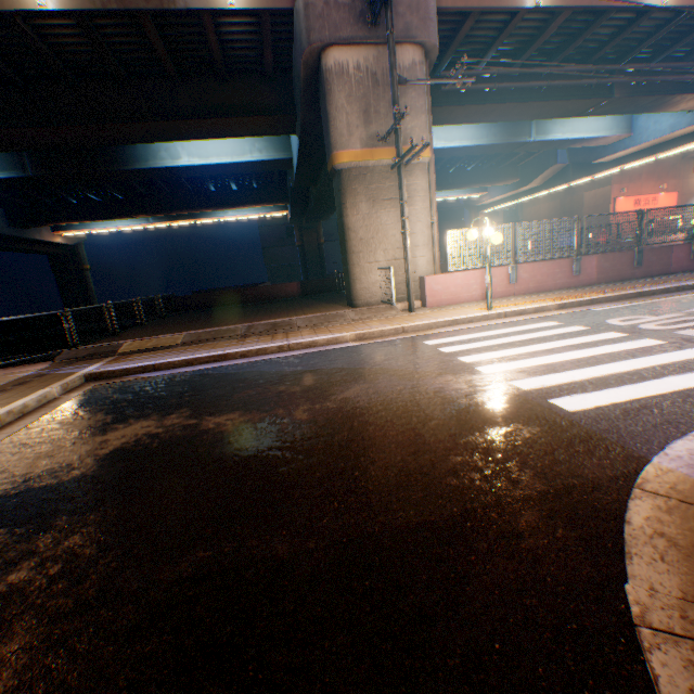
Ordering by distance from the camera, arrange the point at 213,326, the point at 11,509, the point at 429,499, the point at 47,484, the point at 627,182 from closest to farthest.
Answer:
the point at 429,499, the point at 11,509, the point at 47,484, the point at 213,326, the point at 627,182

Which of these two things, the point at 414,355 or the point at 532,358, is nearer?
the point at 532,358

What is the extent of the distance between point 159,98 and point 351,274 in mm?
10227

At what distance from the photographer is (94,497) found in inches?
125

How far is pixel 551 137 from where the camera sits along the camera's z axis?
21750mm

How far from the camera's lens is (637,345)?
5641 mm

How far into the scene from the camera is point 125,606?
202 centimetres

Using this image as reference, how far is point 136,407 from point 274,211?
33264 mm

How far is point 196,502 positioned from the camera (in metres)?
2.92

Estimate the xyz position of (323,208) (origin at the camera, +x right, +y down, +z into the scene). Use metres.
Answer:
(-1.87, -11.06, 27.77)

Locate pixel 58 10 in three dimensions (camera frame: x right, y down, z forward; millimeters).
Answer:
(-7944, -9256, 9539)

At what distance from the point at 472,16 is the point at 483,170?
23.2m

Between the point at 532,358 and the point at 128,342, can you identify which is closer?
the point at 532,358

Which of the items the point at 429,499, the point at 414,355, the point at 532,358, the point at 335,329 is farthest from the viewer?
the point at 335,329

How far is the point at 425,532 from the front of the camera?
7.55ft

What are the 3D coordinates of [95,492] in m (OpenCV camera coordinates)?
(-2.35, 1.36, 3.24)

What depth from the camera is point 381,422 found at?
3988mm

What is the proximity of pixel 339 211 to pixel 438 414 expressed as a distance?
9.46 metres

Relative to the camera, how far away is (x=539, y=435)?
332 centimetres

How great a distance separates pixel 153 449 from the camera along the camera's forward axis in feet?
13.1

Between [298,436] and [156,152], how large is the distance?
20.5 meters

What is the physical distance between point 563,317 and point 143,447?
899 cm

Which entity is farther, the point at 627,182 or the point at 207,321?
the point at 627,182
